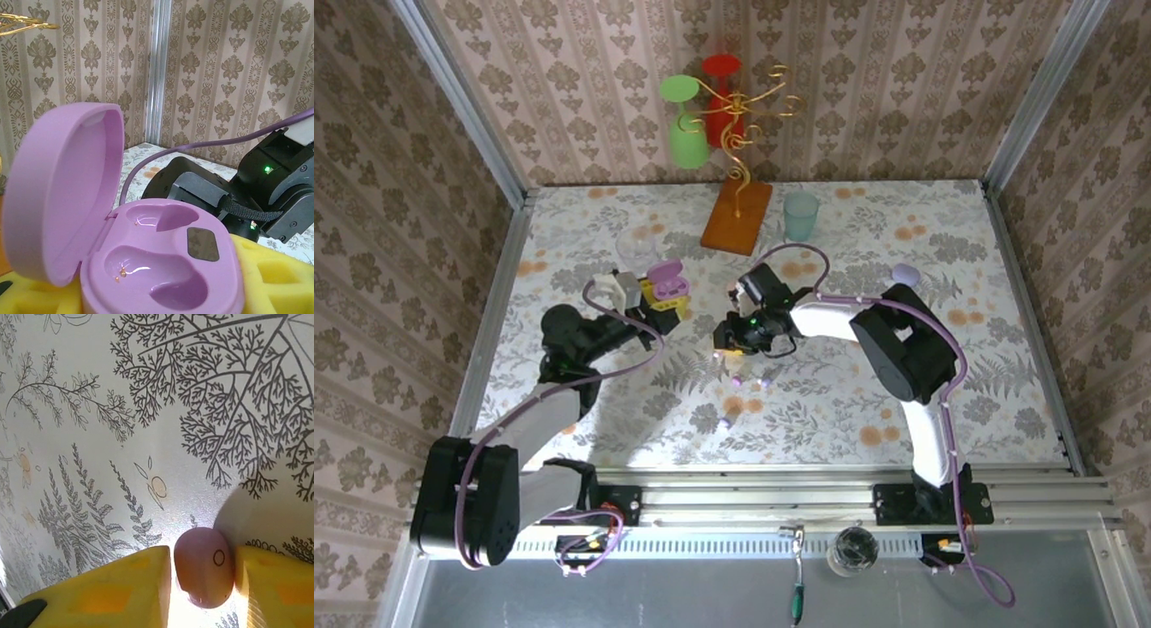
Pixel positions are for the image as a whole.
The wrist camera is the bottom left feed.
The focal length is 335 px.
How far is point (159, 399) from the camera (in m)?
0.100
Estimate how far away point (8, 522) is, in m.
0.262
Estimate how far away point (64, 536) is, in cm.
18.4
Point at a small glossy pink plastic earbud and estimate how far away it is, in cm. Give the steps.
Location: (202, 566)
Edges: (204, 527), (204, 607)
Size in the image = 607 - 527 = 80 px
True size ≈ 2.1 cm
Distance from the camera = focal length × true size / size in the image = 335 × 2.1 / 80 = 8.8 cm
